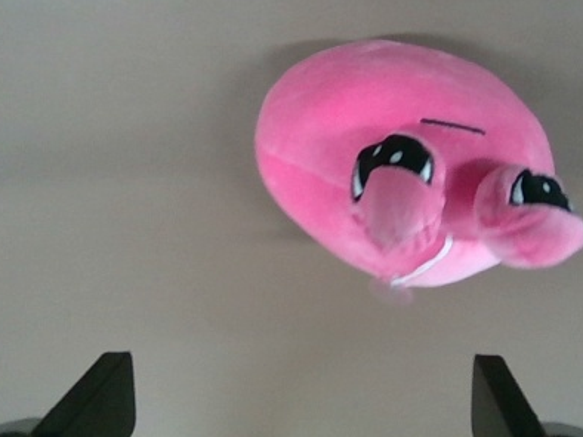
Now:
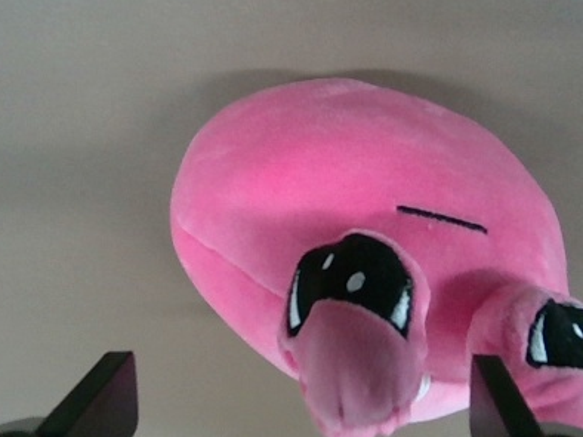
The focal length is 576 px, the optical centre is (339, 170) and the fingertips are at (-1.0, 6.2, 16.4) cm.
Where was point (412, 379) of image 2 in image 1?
[435, 210]
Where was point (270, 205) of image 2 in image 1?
[333, 126]
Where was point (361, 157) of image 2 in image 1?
[394, 88]
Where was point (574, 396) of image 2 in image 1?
[540, 219]
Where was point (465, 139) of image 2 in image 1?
[467, 74]
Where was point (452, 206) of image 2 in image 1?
[459, 117]
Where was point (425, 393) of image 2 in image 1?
[448, 249]
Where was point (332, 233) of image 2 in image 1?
[377, 138]
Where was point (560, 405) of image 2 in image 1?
[531, 225]
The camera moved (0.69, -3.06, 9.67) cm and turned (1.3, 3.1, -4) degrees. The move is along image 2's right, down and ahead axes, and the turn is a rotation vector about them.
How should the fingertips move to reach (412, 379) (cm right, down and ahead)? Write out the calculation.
Same point in image 1: (435, 210)
Lens distortion: small
Without the rotation = (435, 210) rotated by (-1.3, -3.1, 4) degrees = (400, 228)
Shift in y = 228 − 379 = -151 px
Pixels from centre = 228 − 170 = 58 px
Depth = (focal length × move down − pixels from centre × move ahead) ÷ shift = (576 × (-3.06) − 58 × 9.67) ÷ (-151) = (-1762.56 − 560.86) ÷ (-151) = -2323.42 ÷ (-151) = 15.4 cm
Right of the camera = (x − centre x) × depth ÷ focal length = (412 − 339) × 15.4 ÷ 576 = 2.0 cm
Down from the camera = (y − centre y) × depth ÷ focal length = (379 − 170) × 15.4 ÷ 576 = 5.6 cm
Offset = (right, down, depth) − fingertips = (2.0, 5.6, 15.4) − (-1.0, 6.2, 16.4) = (3.0, -0.6, -1.0) cm
Between the fingers? maybe
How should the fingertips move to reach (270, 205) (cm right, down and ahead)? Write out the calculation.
Same point in image 1: (333, 126)
Lens distortion: small
Without the rotation = (333, 126) rotated by (-1.3, -3.1, 4) degrees = (304, 138)
Shift in y = 138 − 205 = -67 px
Pixels from centre = 138 − 170 = -32 px
Depth = (focal length × move down − pixels from centre × move ahead) ÷ shift = (576 × (-3.06) − (-32) × 9.67) ÷ (-67) = (-1762.56 − (-309.44)) ÷ (-67) = -1453.12 ÷ (-67) = 21.7 cm
Right of the camera = (x − centre x) × depth ÷ focal length = (270 − 339) × 21.7 ÷ 576 = -2.6 cm
Down from the camera = (y − centre y) × depth ÷ focal length = (205 − 170) × 21.7 ÷ 576 = 1.3 cm
Offset = (right, down, depth) − fingertips = (-2.6, 1.3, 21.7) − (-1.0, 6.2, 16.4) = (-1.6, -4.9, 5.3) cm
Between the fingers? no
